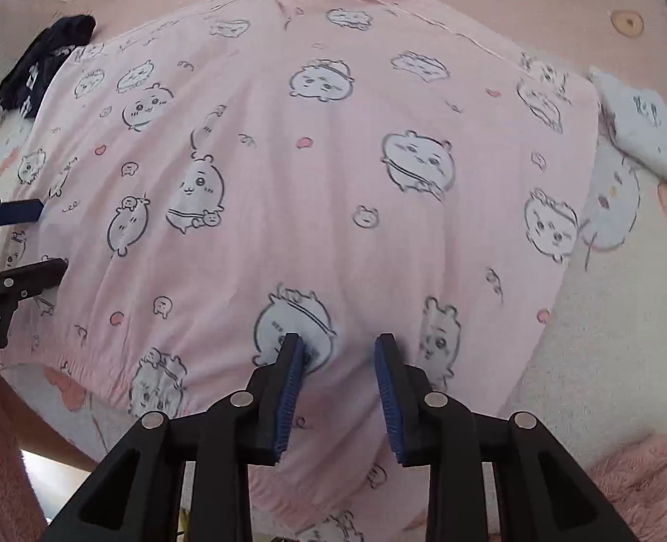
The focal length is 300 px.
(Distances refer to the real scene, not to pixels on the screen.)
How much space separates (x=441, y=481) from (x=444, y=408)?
0.99 inches

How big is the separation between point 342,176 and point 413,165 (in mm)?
39

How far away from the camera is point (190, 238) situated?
13.8 centimetres

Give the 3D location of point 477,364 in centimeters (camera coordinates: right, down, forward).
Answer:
(6.8, 4.4, 12.6)

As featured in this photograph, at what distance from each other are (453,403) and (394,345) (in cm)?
3.8

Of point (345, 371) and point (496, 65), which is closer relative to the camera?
point (345, 371)

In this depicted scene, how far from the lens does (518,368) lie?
0.411 ft

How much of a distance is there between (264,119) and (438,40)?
167 millimetres

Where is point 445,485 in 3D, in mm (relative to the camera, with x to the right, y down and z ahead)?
(23, 44, 47)

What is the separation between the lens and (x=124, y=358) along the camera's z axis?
4.90 inches

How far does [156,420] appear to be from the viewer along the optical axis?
2.55 inches

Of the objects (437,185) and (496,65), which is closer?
(437,185)

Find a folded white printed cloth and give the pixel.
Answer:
[652,143]

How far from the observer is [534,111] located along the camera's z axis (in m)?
0.17

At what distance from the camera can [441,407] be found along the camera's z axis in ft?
0.23

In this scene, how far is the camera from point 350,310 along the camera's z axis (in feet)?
0.43

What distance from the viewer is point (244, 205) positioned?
14.2 centimetres
